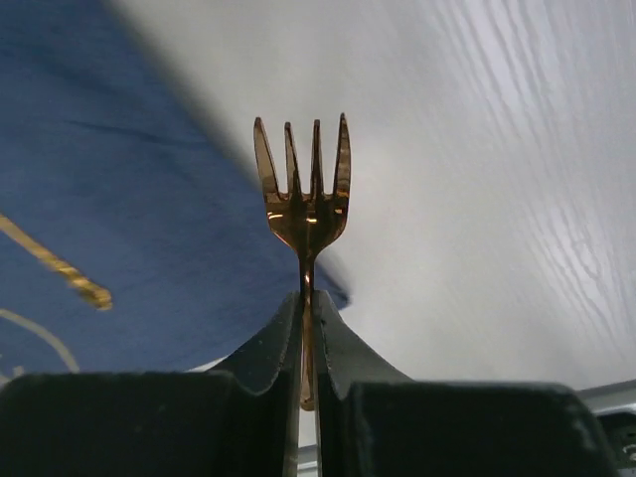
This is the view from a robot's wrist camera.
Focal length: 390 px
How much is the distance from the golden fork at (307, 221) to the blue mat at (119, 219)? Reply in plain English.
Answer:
The distance is about 5.3 inches.
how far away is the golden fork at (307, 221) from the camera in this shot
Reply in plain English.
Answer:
Approximately 5.3 inches.
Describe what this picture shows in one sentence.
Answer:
A dark two-jawed gripper holds a shiny copper-gold fork above a pale surface, with a blue cloth or mat and a blurry gold object on the left.
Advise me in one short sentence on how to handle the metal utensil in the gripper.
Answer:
Keep a firm grip on its handle and point the tines away from people.
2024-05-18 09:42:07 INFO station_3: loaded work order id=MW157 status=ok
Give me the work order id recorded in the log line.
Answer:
The work order id is MW157.
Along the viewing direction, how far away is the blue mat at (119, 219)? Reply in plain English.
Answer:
8.4 inches, roughly.
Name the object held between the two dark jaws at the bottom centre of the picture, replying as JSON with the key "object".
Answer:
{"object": "fork"}
